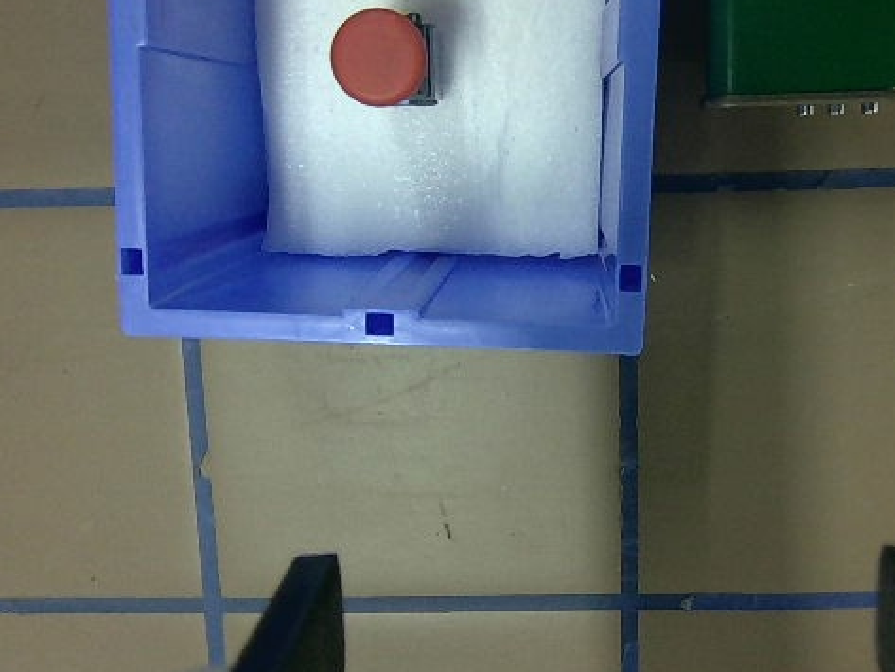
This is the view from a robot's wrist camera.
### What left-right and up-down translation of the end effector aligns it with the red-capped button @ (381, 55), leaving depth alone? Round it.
Left: 3 inches, then up: 5 inches.

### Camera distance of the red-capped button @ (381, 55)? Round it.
~14 inches.

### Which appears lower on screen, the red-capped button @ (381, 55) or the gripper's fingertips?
The gripper's fingertips.

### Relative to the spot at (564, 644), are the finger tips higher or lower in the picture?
Higher.

